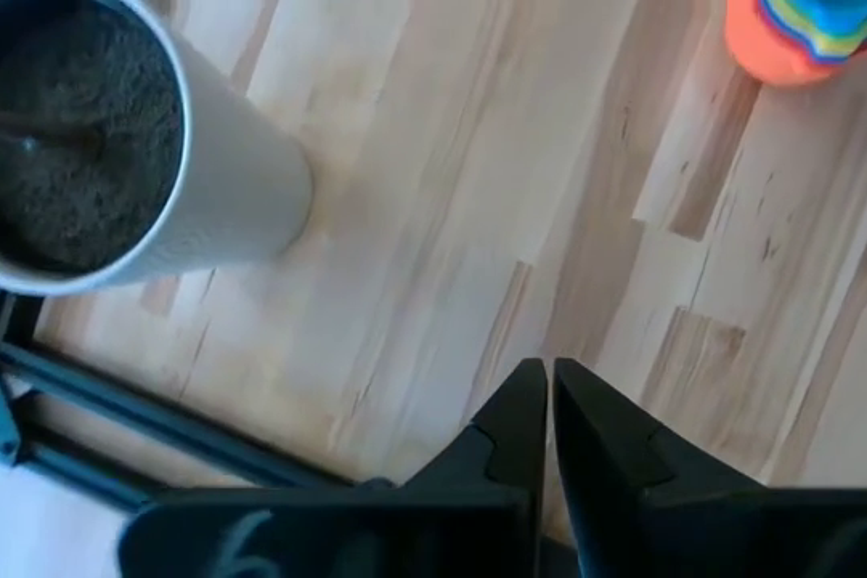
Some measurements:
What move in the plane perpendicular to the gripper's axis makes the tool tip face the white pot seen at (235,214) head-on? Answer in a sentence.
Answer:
The planar move that aligns the end effector with the white pot is 14.1 cm left and 0.6 cm up.
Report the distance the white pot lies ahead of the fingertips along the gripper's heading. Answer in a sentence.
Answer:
The gripper's remaining advance to be level with the white pot is 15.1 cm.
